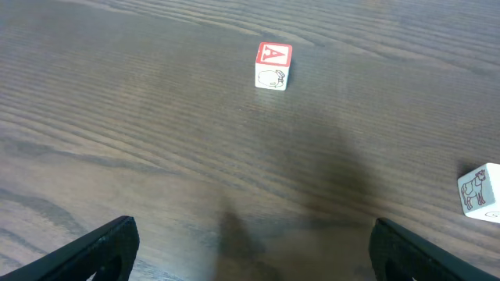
Input: For my lab report, what is the width of the cube at (273, 61)? Measure in centimeters. Reply in plain English.
Output: The cube at (273, 61) measures 3.0 centimeters across.
Input: From where this photo was taken, how far away is the cube at (273, 61)? Measure in centimeters. Reply in plain English.
Output: The distance between the camera and the cube at (273, 61) comes out to 22.4 centimeters.
